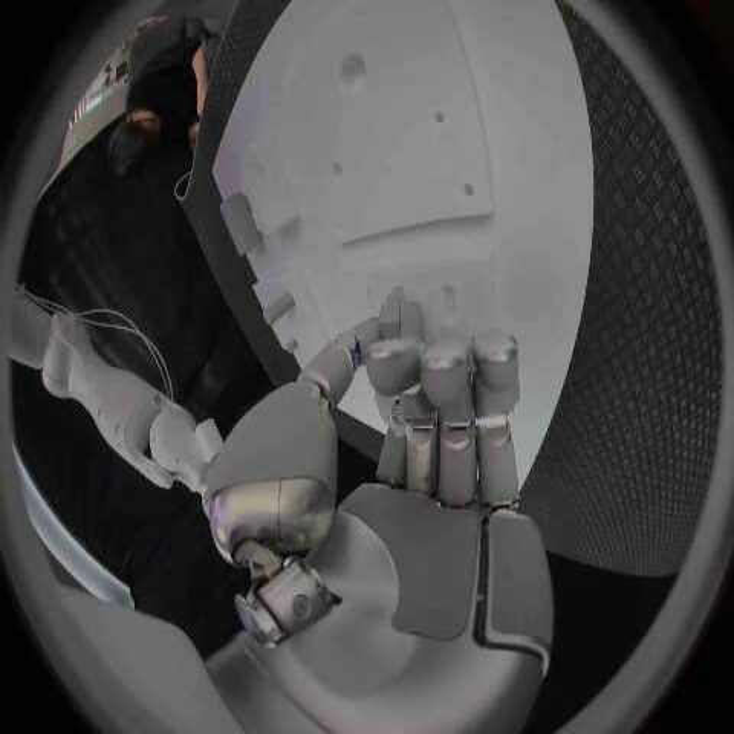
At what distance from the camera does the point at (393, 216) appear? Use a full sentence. The z-distance from the camera to the point at (393, 216) is 4.3 inches.
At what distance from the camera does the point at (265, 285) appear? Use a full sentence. The z-distance from the camera to the point at (265, 285) is 10.6 inches.
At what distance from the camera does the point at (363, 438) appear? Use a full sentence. The z-distance from the camera to the point at (363, 438) is 15.5 inches.
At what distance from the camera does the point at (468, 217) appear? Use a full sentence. The z-distance from the camera to the point at (468, 217) is 3.6 inches.
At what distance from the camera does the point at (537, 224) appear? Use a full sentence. The z-distance from the camera to the point at (537, 224) is 2.8 inches.
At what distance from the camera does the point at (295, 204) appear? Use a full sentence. The z-distance from the camera to the point at (295, 204) is 6.1 inches.
